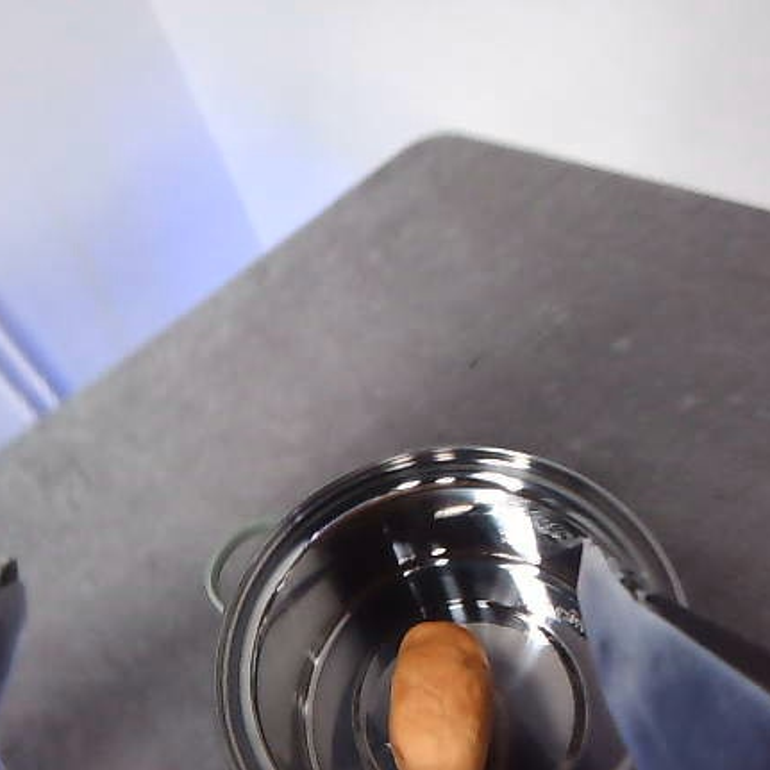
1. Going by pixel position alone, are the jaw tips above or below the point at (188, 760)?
above
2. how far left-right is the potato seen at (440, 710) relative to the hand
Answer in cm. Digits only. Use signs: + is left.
-6.7
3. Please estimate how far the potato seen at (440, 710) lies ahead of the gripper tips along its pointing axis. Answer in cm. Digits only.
21.2
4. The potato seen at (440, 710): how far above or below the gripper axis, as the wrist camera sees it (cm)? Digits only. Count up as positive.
-20.9
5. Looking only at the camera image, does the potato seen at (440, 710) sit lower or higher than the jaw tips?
lower
